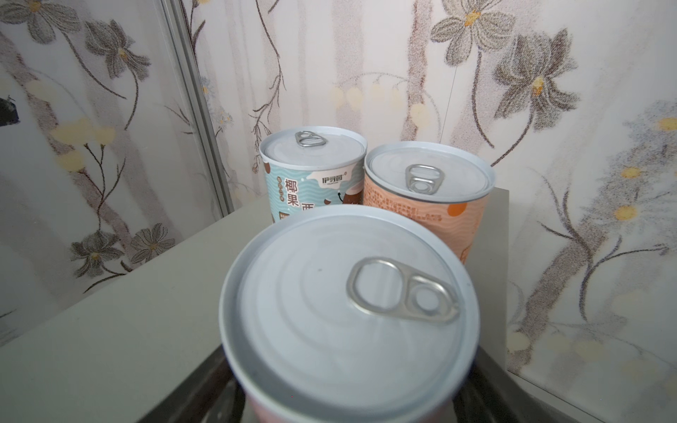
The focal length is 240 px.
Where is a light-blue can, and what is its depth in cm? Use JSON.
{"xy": [311, 183], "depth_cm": 14.5}
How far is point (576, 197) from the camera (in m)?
0.31
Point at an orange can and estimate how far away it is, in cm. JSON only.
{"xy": [428, 204], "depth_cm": 11.8}
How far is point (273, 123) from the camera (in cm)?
54.0
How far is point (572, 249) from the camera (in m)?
0.34
